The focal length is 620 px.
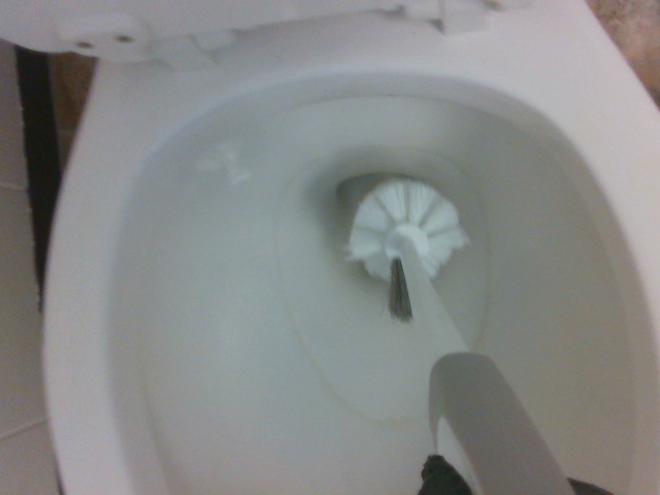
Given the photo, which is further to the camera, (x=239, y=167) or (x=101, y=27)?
(x=239, y=167)

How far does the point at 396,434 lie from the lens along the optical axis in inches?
18.25

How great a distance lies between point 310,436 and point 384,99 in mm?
248

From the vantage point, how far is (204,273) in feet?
1.413

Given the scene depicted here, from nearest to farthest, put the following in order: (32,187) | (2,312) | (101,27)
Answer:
(101,27), (2,312), (32,187)

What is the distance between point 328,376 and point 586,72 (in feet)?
0.948

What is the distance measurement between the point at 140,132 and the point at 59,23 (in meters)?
0.074

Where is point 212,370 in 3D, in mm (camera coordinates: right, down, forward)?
(-82, 90, 433)

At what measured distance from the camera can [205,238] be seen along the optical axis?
1.404 ft

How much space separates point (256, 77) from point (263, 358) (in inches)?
8.64

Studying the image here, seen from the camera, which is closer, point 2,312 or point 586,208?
point 586,208

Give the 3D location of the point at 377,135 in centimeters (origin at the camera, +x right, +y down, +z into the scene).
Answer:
(3.4, -7.9, 46.7)

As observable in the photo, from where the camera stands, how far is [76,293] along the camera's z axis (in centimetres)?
33.6

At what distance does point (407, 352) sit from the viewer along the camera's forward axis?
0.493 meters

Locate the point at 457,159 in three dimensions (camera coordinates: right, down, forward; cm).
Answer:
(9.3, -6.0, 46.4)

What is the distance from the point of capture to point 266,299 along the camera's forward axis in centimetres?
47.7

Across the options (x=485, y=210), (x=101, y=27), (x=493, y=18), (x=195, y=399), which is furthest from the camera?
(x=485, y=210)

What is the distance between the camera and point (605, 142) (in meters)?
0.298

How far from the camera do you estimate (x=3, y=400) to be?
0.585 meters

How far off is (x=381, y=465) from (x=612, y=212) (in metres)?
0.254

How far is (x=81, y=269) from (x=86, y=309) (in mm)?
22

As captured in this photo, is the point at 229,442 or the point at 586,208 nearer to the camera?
the point at 586,208

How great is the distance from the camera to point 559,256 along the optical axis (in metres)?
0.381
